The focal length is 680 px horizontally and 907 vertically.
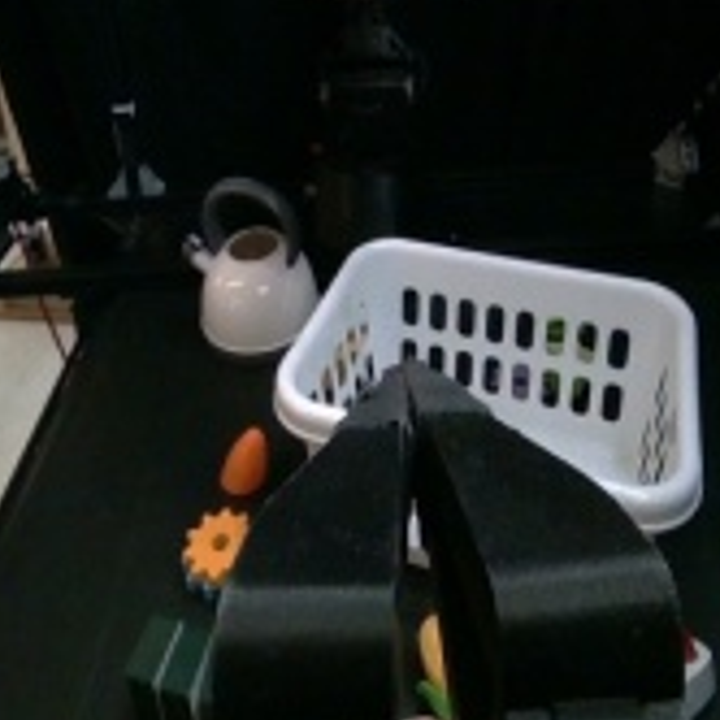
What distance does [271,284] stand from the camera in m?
0.69

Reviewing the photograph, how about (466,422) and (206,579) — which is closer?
(466,422)

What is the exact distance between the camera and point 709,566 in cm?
50.4

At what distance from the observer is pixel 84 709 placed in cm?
44.2

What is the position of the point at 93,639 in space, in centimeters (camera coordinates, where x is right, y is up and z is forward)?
(-18.3, -14.4, 47.9)

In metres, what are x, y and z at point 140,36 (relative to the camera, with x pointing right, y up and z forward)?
(-0.312, 0.345, 0.958)

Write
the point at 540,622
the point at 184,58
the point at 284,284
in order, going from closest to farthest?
the point at 540,622
the point at 284,284
the point at 184,58

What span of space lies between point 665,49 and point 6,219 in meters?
0.93

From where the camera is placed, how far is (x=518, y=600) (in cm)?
7.4

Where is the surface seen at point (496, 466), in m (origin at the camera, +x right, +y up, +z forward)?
(0.019, -0.011, 0.097)

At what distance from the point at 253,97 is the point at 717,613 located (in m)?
0.77

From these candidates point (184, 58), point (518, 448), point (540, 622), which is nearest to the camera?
point (540, 622)

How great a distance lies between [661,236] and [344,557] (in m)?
0.87

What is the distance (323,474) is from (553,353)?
507 mm

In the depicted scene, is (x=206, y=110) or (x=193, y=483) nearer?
(x=193, y=483)

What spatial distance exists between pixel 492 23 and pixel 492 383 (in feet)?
1.51

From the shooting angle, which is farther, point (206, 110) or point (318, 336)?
point (206, 110)

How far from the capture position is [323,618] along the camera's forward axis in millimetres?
73

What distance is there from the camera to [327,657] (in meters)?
0.07

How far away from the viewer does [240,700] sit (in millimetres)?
73

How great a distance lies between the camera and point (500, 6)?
88.9 cm

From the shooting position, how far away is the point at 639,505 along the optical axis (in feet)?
1.30

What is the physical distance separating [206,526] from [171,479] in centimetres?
8.3
